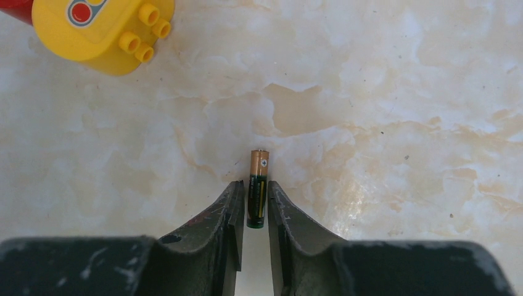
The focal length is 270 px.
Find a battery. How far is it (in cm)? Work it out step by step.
Position in the image: (256, 198)
Endpoints: (254, 227), (260, 150)
Size in pixels = sqrt((260 - 254)^2 + (227 - 150)^2) = 77 px
Physical size: about 4.3 cm
Distance from the camera = focal length * physical size / size in pixels = 270 * 4.3 / 77 = 15.1 cm
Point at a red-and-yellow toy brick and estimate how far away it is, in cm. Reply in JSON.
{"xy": [102, 33], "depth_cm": 11.6}
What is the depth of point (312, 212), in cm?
15.3
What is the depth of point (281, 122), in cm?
15.0
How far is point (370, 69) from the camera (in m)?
0.149
